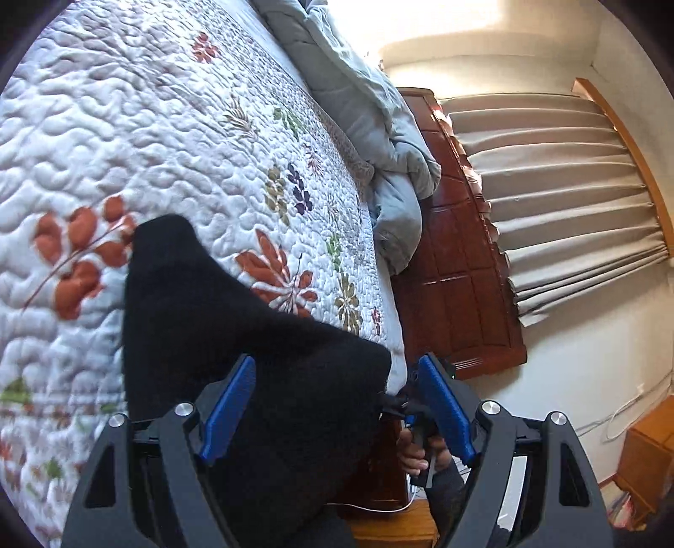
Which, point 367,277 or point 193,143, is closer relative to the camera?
point 193,143

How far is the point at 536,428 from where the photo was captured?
6.2cm

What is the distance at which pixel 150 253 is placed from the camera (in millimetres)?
131

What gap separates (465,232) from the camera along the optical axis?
1128 mm

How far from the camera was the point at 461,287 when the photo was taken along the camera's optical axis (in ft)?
3.537

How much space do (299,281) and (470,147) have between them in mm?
1413

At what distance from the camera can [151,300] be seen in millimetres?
128

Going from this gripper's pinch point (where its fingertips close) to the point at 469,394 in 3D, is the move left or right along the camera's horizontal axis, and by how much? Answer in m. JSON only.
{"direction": "right", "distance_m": 0.052}

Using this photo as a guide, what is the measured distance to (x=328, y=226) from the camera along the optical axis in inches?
18.73

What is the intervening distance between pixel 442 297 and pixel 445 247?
0.240 metres

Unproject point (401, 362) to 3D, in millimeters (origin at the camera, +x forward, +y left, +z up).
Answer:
(918, -242, -281)

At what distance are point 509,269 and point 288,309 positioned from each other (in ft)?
3.715

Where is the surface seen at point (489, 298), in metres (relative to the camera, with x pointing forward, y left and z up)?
(1.049, -0.710, -0.052)

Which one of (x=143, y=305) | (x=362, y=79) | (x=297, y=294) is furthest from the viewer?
(x=362, y=79)

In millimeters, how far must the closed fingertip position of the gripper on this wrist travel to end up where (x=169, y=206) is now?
161

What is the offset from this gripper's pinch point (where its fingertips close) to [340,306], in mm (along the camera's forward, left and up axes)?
(306, -7, 2)

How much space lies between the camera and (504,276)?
105.9 centimetres

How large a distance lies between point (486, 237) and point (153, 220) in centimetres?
131.8

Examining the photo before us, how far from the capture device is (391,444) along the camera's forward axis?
0.843 m

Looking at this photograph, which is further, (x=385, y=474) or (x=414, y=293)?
(x=414, y=293)

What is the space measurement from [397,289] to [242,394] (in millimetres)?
1063

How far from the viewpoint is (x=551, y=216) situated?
0.938 metres

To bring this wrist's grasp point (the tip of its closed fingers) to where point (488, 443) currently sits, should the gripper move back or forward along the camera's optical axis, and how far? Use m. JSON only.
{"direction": "back", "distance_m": 0.075}

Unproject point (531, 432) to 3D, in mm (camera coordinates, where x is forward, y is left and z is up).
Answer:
(60, -69, -51)

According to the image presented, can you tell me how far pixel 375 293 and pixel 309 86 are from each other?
656mm

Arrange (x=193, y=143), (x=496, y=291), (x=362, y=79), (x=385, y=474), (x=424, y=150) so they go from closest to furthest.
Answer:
(x=193, y=143), (x=362, y=79), (x=385, y=474), (x=424, y=150), (x=496, y=291)

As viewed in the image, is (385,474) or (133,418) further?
(385,474)
